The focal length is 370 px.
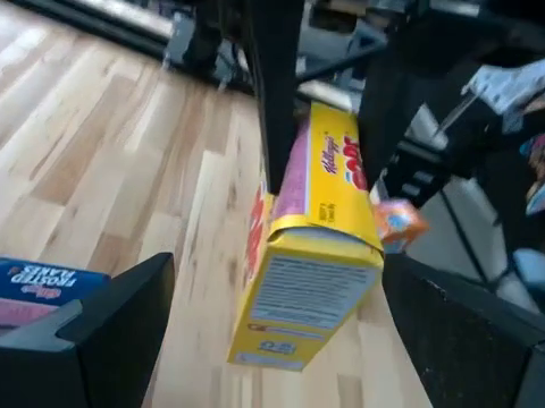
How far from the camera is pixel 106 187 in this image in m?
0.418

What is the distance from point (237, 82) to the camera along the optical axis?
27.12 inches

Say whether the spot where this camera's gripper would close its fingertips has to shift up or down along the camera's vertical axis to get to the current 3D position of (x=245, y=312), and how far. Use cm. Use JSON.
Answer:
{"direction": "down", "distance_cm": 2.4}

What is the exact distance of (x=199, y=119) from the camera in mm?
589

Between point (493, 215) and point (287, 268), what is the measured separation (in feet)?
10.432

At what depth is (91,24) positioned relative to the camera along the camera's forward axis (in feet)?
2.012

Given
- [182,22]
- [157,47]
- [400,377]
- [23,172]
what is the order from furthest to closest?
[182,22] > [157,47] > [400,377] > [23,172]

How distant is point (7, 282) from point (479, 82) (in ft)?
12.737

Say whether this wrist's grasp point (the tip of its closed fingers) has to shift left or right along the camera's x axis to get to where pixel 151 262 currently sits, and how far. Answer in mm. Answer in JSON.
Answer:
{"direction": "left", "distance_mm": 36}

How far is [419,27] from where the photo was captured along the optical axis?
13.5cm

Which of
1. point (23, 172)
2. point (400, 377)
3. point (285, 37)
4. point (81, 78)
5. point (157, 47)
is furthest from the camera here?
point (157, 47)

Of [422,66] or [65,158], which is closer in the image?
[422,66]

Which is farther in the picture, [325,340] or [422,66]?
[325,340]

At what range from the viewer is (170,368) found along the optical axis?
1.043ft

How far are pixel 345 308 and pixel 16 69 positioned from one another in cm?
56.1

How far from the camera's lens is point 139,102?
0.551 meters

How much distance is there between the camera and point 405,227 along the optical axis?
15.80 inches

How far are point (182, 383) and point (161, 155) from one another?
296 mm

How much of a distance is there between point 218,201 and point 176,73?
30.6cm

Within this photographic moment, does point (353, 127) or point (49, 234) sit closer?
point (353, 127)

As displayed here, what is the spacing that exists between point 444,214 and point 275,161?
2790 millimetres

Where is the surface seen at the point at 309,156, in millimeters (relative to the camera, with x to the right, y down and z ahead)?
(13, -17, 132)

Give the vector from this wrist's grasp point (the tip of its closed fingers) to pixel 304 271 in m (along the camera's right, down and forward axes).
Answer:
(0.007, 0.003, 0.014)

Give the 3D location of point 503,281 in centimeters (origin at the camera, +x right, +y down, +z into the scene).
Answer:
(144.2, 48.8, 237.4)

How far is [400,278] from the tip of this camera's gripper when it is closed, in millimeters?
32

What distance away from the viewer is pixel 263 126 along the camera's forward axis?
141 mm

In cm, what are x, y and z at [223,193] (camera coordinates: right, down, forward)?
(-6.8, -1.5, 49.8)
